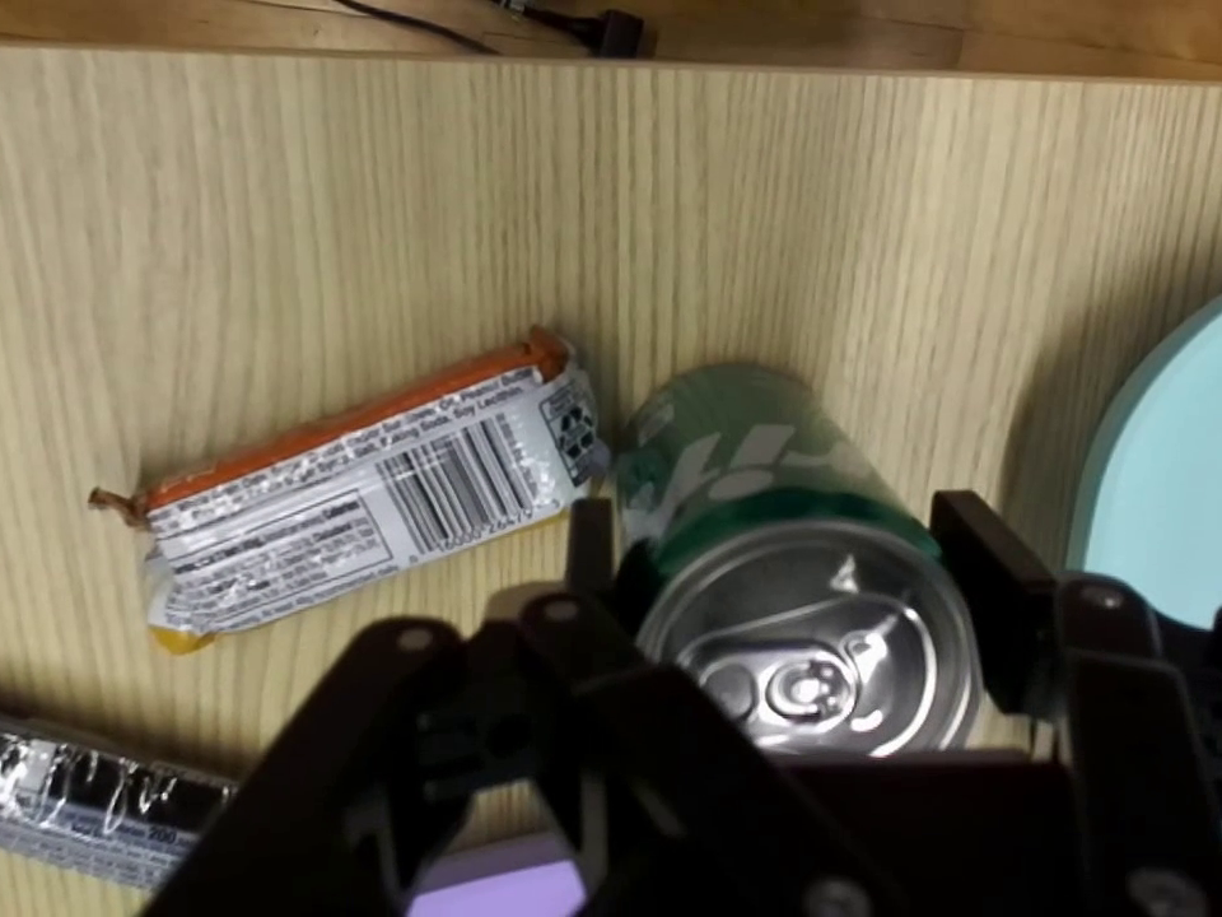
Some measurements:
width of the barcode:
31 mm.
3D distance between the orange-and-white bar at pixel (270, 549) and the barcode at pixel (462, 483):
48 mm.
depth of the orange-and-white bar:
215 mm.
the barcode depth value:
210 mm.
